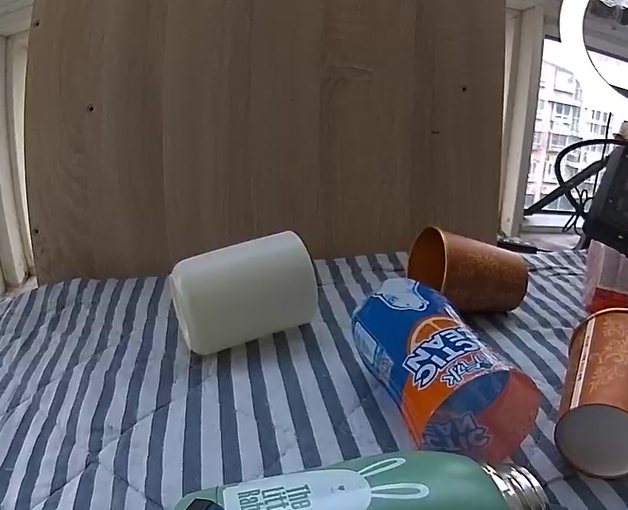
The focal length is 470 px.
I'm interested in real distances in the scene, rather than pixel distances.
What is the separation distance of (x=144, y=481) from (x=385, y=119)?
42.4cm

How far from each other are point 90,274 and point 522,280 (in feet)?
1.483

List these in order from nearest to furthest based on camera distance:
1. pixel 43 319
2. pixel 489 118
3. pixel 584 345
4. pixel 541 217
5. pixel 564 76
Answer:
pixel 584 345 → pixel 43 319 → pixel 489 118 → pixel 564 76 → pixel 541 217

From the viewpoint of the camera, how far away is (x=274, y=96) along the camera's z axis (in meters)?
0.489

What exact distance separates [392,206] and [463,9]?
25.5 cm

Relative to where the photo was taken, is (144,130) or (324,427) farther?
(144,130)

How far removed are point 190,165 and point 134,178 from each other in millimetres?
64

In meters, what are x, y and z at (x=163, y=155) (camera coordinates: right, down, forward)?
(-0.165, -0.112, 0.488)

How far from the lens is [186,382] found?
0.305m

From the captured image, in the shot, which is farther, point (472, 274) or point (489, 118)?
point (489, 118)

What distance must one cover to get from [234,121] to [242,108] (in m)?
0.015

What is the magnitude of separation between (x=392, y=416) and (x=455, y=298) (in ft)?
0.392

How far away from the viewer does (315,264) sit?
0.481 metres

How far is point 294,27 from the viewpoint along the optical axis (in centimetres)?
47.4

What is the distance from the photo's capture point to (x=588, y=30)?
0.507 metres

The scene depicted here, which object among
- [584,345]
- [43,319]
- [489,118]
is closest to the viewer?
[584,345]

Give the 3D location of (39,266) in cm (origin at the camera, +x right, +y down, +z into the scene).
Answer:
(-32.8, -0.7, 49.3)

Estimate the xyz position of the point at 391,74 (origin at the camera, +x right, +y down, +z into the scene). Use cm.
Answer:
(7.4, -20.4, 49.6)

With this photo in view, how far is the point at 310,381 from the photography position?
30.1cm

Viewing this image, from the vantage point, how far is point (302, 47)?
18.90 inches

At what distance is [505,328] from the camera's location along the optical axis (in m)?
0.352

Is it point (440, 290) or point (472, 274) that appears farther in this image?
point (440, 290)

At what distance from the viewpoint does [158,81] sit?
0.470 metres
